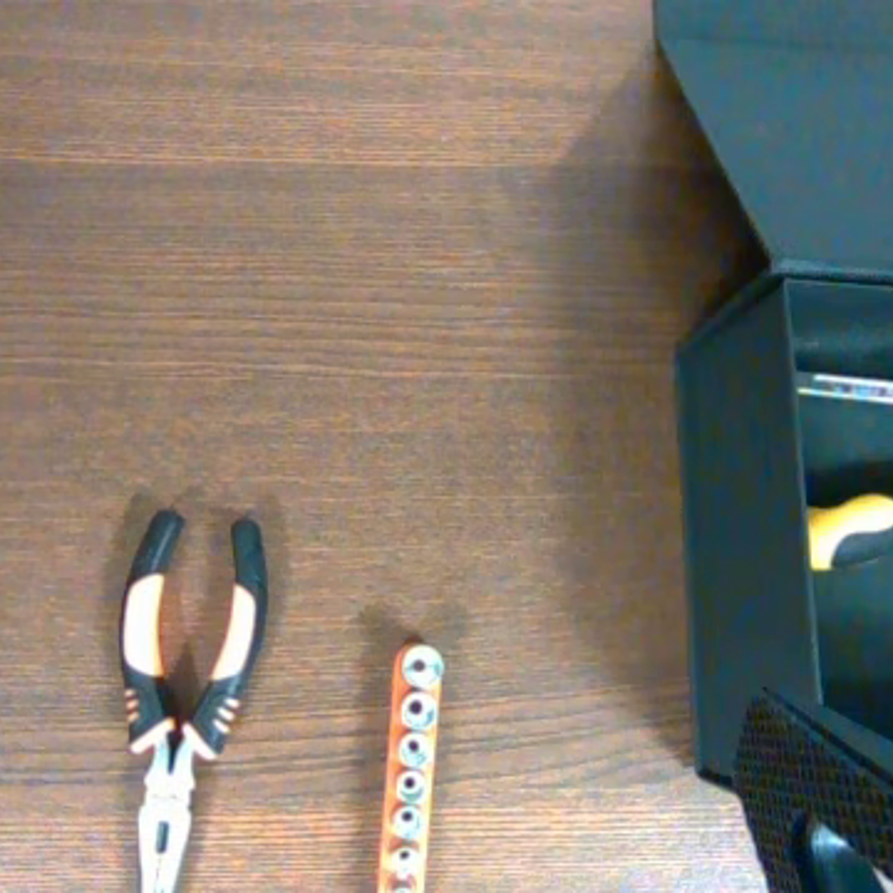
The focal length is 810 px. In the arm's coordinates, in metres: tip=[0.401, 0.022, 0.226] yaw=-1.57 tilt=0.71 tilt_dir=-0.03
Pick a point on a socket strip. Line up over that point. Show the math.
Socket strip: at (420, 666)
Spot straight below the gripper: (344, 676)
Error right in the picture ≈ 0.029 m
Error up in the picture ≈ 0.005 m
Picture right, in the arm's axes = (cos(yaw), sin(yaw)) = (cos(-1.57), sin(-1.57)) = (0.001, -1.000)
Picture up, in the arm's axes = (-sin(yaw), cos(yaw)) = (1.000, 0.001)
Move = error right × picture right + error up × picture up = 0.029 × (0.001, -1.000) + 0.005 × (1.000, 0.001) = (0.005, -0.029) m
New position = tip + move = (0.401, 0.022) + (0.005, -0.029) = (0.406, -0.007) m
Length of the move = √(0.005² + (-0.029)²) = 0.029 m
Lined up before the move (within 0.02 m)? 0.029 ≥ 0.02, so no
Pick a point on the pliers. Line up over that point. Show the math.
Pliers: at (189, 740)
Spot straight below the gripper: (344, 676)
Error right in the picture ≈ -0.058 m
Error up in the picture ≈ -0.023 m
Picture right, in the arm's axes = (cos(yaw), sin(yaw)) = (cos(-1.57), sin(-1.57)) = (0.001, -1.000)
Picture up, in the arm's axes = (-sin(yaw), cos(yaw)) = (1.000, 0.001)
Move = error right × picture right + error up × picture up = -0.058 × (0.001, -1.000) + (-0.023) × (1.000, 0.001) = (-0.023, 0.058) m
New position = tip + move = (0.401, 0.022) + (-0.023, 0.058) = (0.378, 0.080) m
Length of the move = √((-0.023)² + 0.058²) = 0.062 m
Lined up before the move (within 0.02 m)? 0.062 ≥ 0.02, so no
